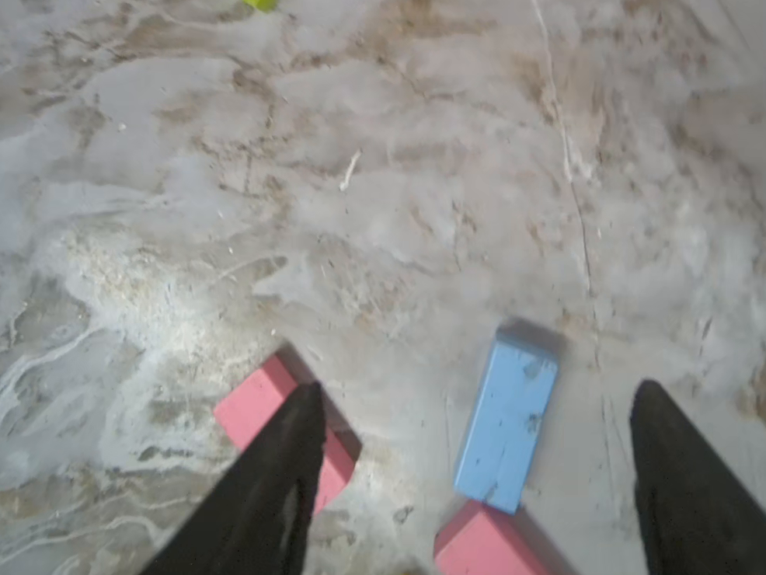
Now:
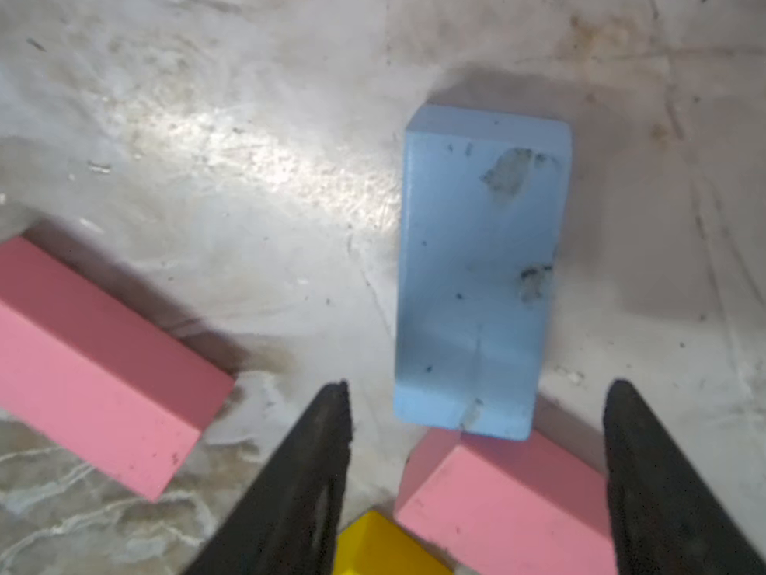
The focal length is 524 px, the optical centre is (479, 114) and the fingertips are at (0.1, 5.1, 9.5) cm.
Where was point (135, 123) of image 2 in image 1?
[361, 310]
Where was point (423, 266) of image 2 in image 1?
[487, 405]
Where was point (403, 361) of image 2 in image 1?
[467, 455]
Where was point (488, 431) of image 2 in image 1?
[496, 505]
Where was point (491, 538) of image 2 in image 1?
out of view
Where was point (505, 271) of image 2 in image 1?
[523, 415]
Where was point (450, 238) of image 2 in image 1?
[502, 393]
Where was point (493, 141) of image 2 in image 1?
[530, 353]
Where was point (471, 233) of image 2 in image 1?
[512, 393]
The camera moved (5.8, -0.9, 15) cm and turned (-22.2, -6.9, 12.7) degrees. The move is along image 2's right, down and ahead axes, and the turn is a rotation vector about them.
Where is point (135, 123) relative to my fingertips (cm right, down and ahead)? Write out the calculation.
Match in image 1: (361, 310)
Lens distortion: small
Corrected for the turn = (361, 310) rotated by (22.2, 6.9, -12.7) degrees = (452, 111)
Shift in x = 452 - 135 = 317 px
Pixels from centre = 452 - 479 = -27 px
Depth = (focal length * move right - pixels from centre * move ahead) / shift = (524 * 5.8 - (-27) * 15) / 317 = (3039.2 - (-405)) / 317 = 3444.2 / 317 = 10.9 cm
Right of the camera = (x - centre x) * depth / focal length = (135 - 479) * 10.9 / 524 = -7.2 cm
Down from the camera = (y - centre y) * depth / focal length = (123 - 114) * 10.9 / 524 = 0.2 cm
Offset = (right, down, depth) - fingertips = (-7.2, 0.2, 10.9) - (0.1, 5.1, 9.5) = (-7.3, -4.9, 1.4) cm
Between the fingers? no
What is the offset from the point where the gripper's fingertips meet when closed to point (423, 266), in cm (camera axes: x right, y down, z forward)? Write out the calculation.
Match in image 1: (487, 405)
Lens distortion: small
Corrected for the turn = (487, 405) rotated by (22.2, 6.9, -12.7) degrees = (582, 166)
Shift in x = 582 - 423 = 159 px
Pixels from centre = 582 - 479 = 103 px
Depth = (focal length * move right - pixels from centre * move ahead) / shift = (524 * 5.8 - 103 * 15) / 159 = (3039.2 - 1545) / 159 = 1494.2 / 159 = 9.4 cm
Right of the camera = (x - centre x) * depth / focal length = (423 - 479) * 9.4 / 524 = -1.0 cm
Down from the camera = (y - centre y) * depth / focal length = (266 - 114) * 9.4 / 524 = 2.7 cm
Offset = (right, down, depth) - fingertips = (-1.0, 2.7, 9.4) - (0.1, 5.1, 9.5) = (-1.1, -2.4, -0.1) cm
Between the fingers? no
